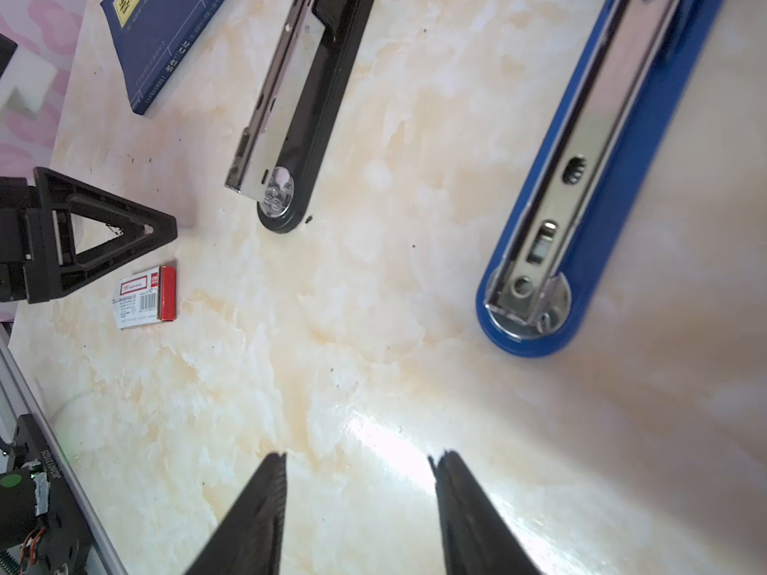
**Sweeping your eyes across from the right edge, would the blue stapler be seen before or after the midpoint?**
before

**If I draw an arrow from the blue stapler to the gripper, does it point left or right?**
left

**If I push the small white red-labelled box at pixel (143, 297) from its left side, will it move away from the centre or toward the centre of the photo?**
toward the centre

**Which way does the small white red-labelled box at pixel (143, 297) travel if it's shoved outward, away from the photo's middle, right or left?**
left

